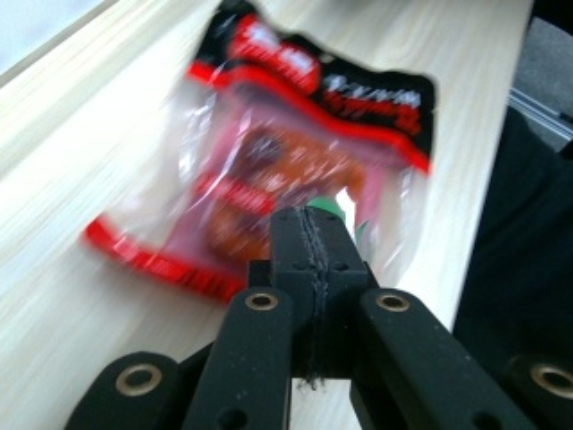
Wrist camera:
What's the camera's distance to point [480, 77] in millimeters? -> 228
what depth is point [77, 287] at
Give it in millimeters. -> 129
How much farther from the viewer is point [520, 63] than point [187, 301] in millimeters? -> 1185
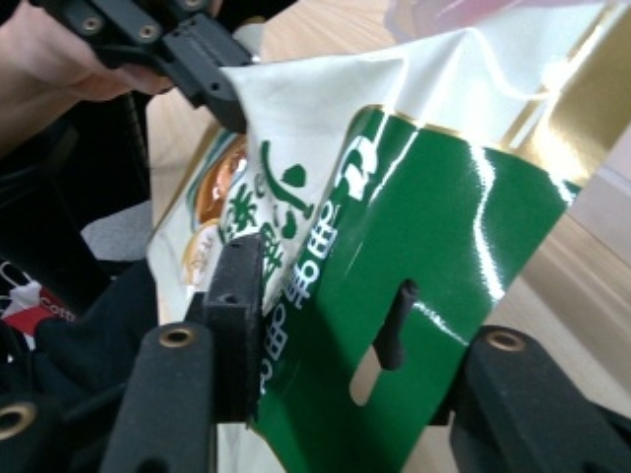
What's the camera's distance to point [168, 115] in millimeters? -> 418
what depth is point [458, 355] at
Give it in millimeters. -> 70
